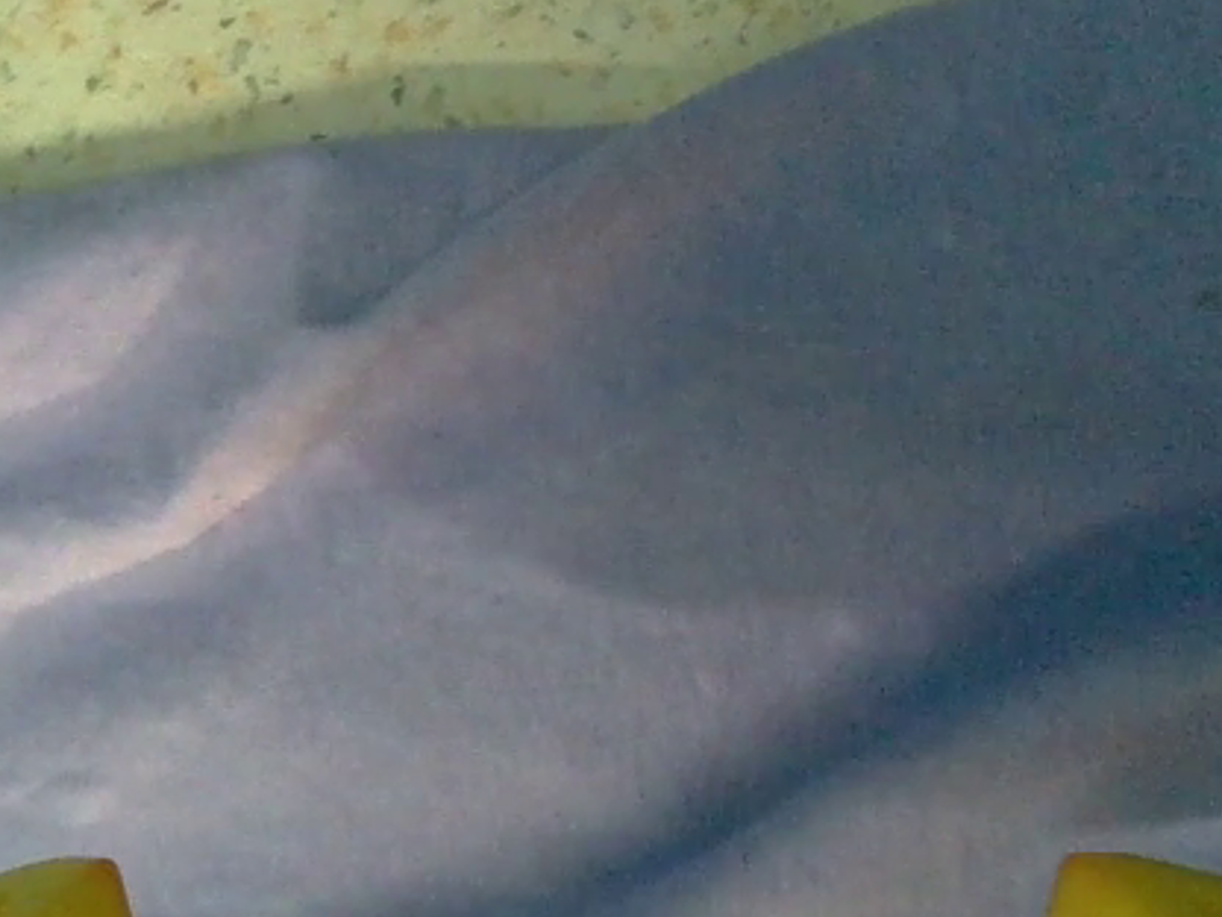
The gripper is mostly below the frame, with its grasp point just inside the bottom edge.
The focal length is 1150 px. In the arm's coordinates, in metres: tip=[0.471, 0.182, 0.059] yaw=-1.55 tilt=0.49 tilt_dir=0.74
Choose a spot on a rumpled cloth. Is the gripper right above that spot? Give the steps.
Rumpled cloth: pixel (741, 536)
Going straight down, the gripper lands at: (709, 751)
Gap right in the image ~ 0.004 m
Gap up in the image ~ 0.026 m
Image right, in the arm's axes = (cos(yaw), sin(yaw)) = (cos(-1.55), sin(-1.55)) = (0.021, -1.000)
Image up, in the arm's axes = (-sin(yaw), cos(yaw)) = (1.000, 0.021)
Move = gap right * image right + gap up * image up = 0.004 * (0.021, -1.000) + 0.026 * (1.000, 0.021) = (0.026, -0.003) m
Goal = tip + move = (0.471, 0.182) + (0.026, -0.003) = (0.497, 0.179) m
Length of the move = sqrt(0.026**2 + (-0.003)**2) = 0.026 m
Lined up (within 0.02 m)? 0.026 >= 0.02, so no
